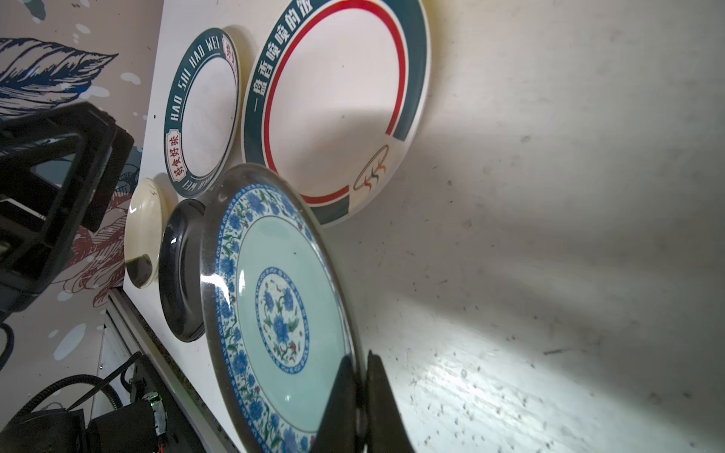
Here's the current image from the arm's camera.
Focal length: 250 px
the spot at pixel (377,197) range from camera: 0.174 meters
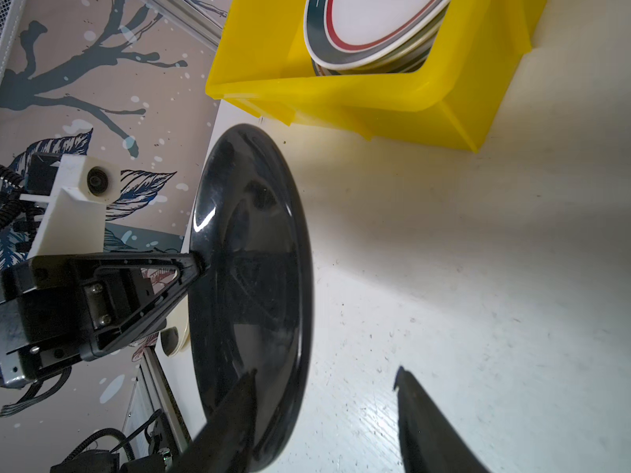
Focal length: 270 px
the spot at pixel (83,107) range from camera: 0.539 meters
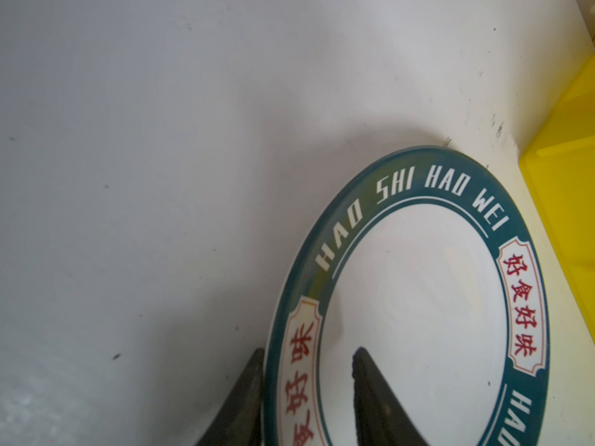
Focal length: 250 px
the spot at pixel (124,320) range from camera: 0.082 meters
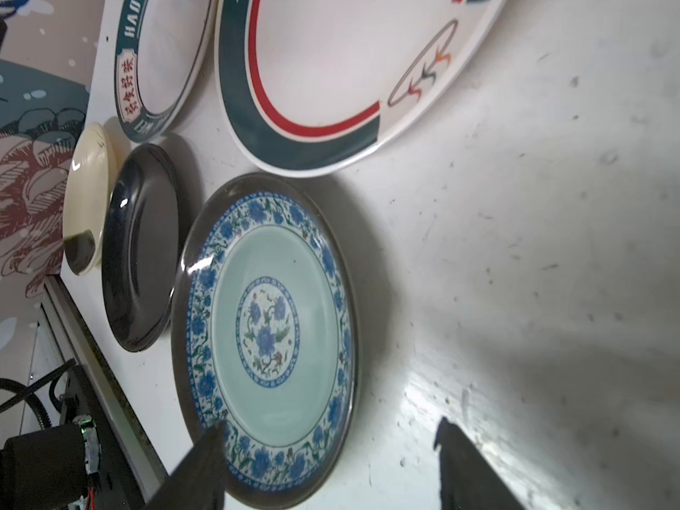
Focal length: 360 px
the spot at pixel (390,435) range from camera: 0.148 meters
